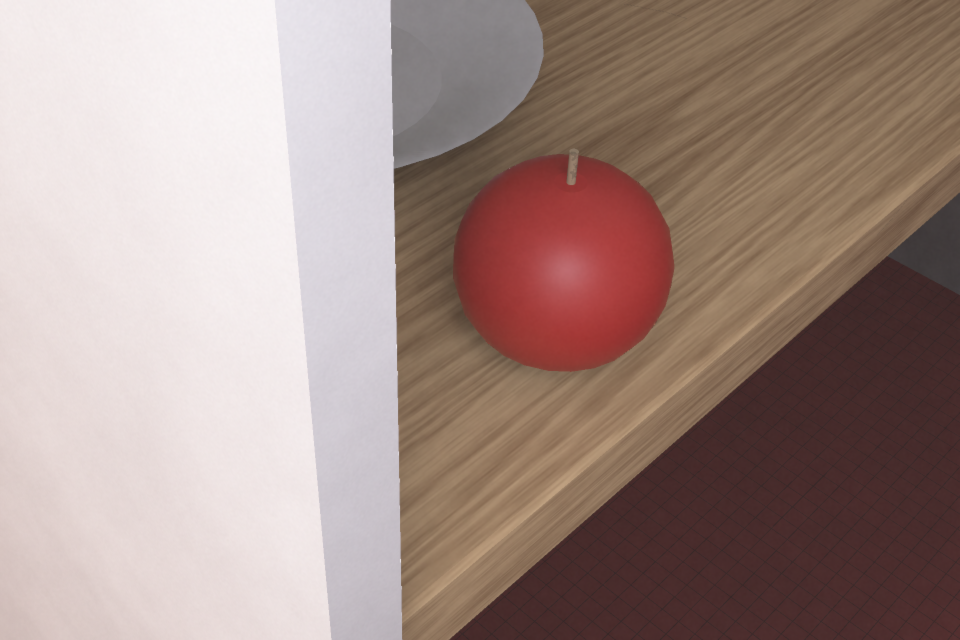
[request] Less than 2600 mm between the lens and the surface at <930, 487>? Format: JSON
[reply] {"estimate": true}
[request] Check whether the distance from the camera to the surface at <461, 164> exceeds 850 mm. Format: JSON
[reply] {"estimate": false}
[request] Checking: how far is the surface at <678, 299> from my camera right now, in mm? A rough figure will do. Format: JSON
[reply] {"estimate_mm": 395}
